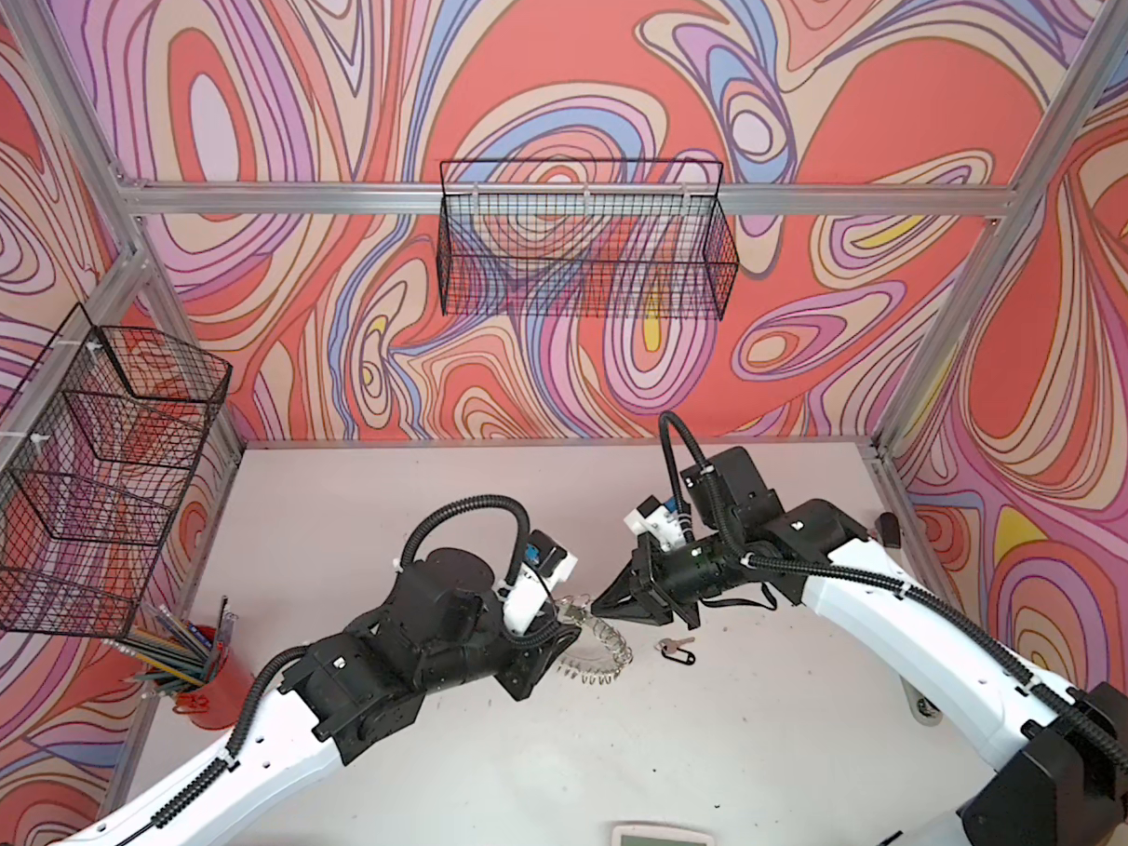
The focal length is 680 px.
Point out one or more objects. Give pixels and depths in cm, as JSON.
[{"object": "red cup with pens", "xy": [175, 651], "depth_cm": 85.2}]
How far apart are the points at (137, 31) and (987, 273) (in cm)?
117.0
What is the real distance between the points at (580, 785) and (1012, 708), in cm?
52.6
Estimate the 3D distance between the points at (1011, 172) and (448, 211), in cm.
76.1
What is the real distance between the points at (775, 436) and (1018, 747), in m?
0.919
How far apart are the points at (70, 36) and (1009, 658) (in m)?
1.125
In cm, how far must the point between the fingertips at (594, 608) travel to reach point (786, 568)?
24.1
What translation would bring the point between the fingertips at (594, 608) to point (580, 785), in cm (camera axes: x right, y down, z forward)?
-0.9, 23.6, 10.1
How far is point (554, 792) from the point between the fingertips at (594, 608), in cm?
26.9
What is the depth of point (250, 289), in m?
1.049
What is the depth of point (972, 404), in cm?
106.5
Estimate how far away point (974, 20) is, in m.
0.801
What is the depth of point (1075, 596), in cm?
84.4
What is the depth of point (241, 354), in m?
1.123
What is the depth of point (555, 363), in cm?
116.1
